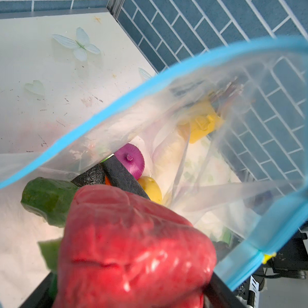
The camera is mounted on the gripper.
Is the red pepper near x=130, y=247 higher or lower than the gripper's aim point in the wrist camera, and by what distance?
Answer:
up 1.5 inches
